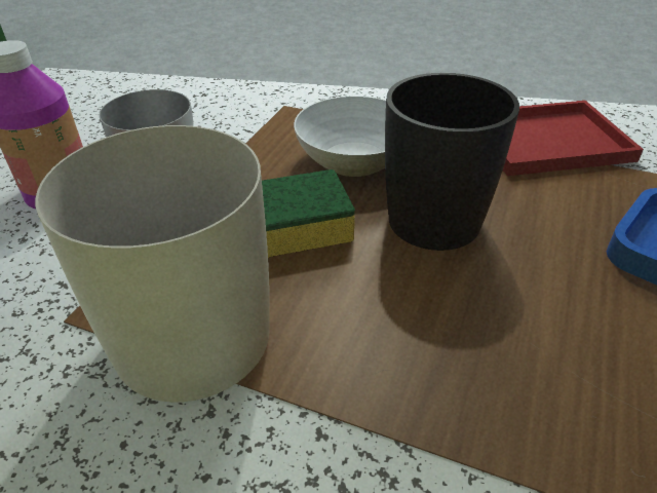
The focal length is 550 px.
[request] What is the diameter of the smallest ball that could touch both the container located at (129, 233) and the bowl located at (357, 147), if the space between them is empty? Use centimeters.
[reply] 13
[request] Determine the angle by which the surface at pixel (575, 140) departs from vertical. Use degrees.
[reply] 90
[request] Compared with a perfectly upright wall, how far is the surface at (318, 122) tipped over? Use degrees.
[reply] 33
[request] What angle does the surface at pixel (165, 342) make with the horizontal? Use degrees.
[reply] 88
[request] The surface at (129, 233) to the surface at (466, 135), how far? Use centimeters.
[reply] 22
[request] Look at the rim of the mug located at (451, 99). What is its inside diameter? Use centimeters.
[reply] 8
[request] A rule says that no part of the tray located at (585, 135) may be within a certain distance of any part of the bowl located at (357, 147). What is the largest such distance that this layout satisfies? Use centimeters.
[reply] 8
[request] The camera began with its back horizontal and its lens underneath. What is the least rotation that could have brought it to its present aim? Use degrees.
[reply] 50
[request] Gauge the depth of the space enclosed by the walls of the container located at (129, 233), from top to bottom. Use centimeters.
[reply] 12
